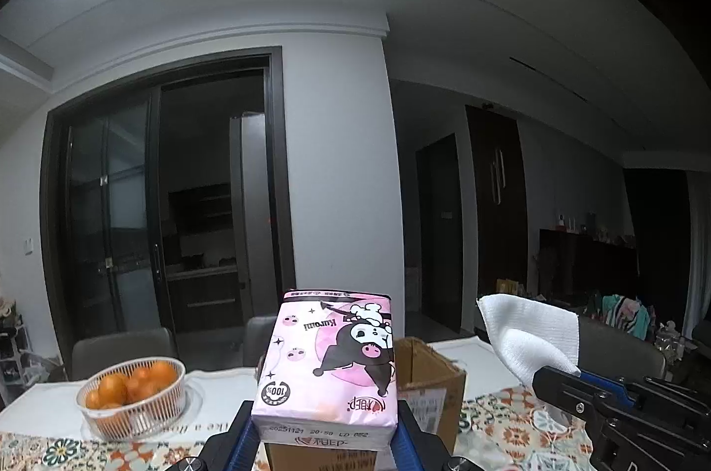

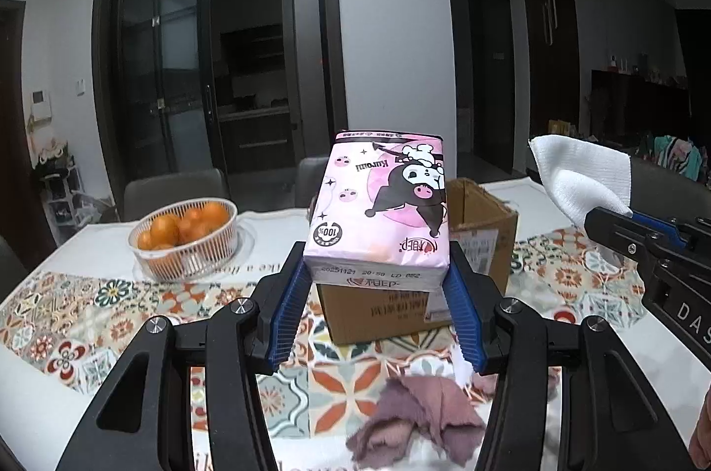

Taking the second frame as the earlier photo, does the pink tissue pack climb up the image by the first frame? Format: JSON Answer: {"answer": "no"}
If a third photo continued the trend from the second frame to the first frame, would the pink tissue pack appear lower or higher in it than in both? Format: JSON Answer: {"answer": "lower"}
